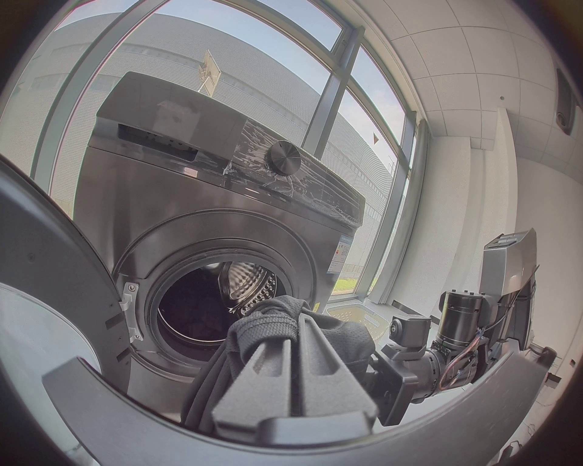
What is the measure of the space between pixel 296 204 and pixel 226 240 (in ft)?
0.46

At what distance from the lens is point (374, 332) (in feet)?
2.49

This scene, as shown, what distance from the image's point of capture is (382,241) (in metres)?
1.82

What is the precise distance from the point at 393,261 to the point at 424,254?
0.52 m

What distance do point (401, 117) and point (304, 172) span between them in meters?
2.51

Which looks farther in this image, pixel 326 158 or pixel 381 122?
pixel 381 122

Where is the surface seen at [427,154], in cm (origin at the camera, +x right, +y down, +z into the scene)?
(206.5, -118.6, 175.7)

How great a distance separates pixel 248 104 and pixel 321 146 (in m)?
0.51

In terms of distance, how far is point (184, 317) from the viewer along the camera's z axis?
0.35 m

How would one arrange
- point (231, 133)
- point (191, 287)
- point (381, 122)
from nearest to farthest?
point (231, 133) → point (191, 287) → point (381, 122)

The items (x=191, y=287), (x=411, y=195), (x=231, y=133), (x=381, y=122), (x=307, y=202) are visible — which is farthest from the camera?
(x=411, y=195)

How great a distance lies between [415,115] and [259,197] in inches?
114.76

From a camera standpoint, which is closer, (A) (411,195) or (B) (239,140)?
(B) (239,140)

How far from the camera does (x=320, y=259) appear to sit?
37.6 cm

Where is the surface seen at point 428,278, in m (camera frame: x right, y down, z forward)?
(1.860, 0.623, 1.663)

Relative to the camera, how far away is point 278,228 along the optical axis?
289mm

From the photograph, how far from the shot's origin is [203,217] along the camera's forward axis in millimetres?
214

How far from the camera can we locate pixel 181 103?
0.15m

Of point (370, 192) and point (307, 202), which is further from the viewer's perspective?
point (370, 192)

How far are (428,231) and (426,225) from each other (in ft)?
0.28

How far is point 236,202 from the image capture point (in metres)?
0.23

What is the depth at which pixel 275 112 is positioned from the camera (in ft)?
2.73

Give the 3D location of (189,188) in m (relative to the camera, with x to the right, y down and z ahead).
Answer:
(-0.140, -0.060, 0.190)
